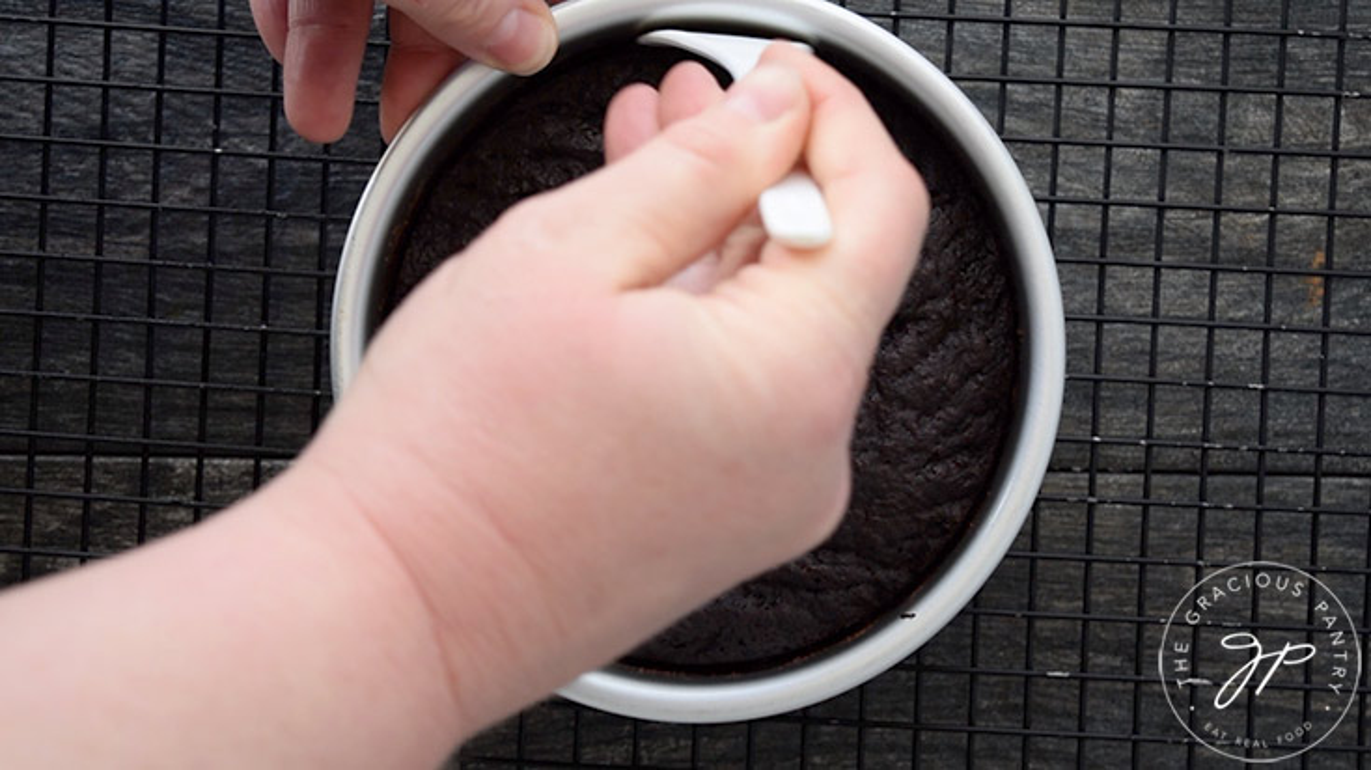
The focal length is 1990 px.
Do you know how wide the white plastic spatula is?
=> ~3 cm
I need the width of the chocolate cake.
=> ~15 cm
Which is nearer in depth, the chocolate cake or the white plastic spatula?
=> the white plastic spatula
